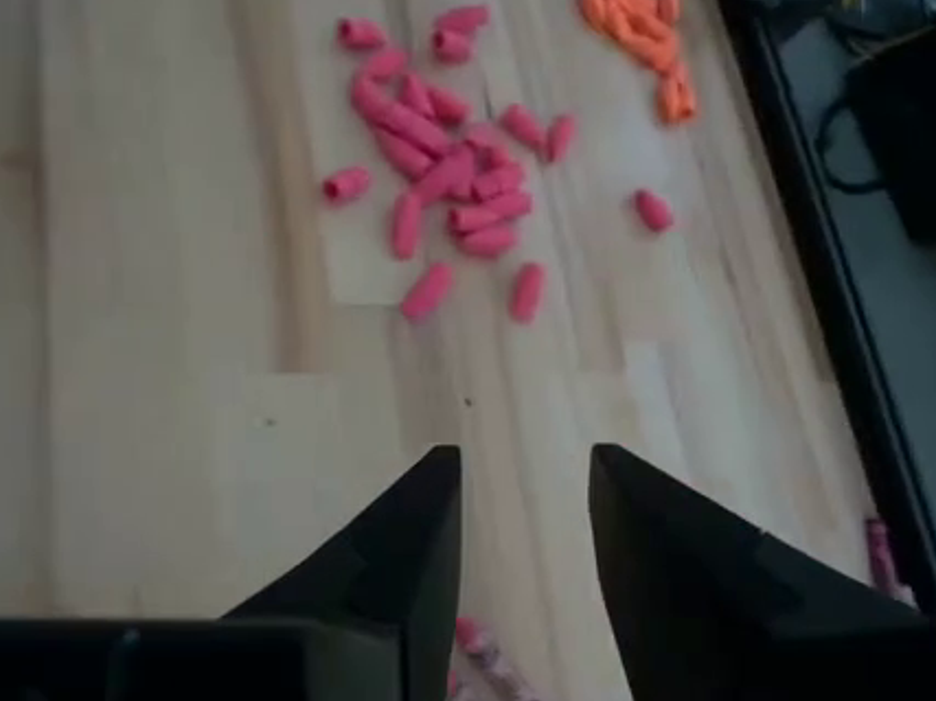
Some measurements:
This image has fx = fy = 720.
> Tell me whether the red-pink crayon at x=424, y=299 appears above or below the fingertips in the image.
above
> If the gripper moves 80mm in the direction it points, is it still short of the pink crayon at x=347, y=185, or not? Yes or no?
yes
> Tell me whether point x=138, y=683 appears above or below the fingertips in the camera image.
below
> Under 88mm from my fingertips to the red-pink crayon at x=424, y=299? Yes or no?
no
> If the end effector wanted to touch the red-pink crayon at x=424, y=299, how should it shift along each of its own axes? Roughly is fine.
27mm left, 25mm down and 176mm forward
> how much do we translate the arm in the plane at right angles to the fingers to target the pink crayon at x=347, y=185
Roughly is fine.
56mm left and 18mm up
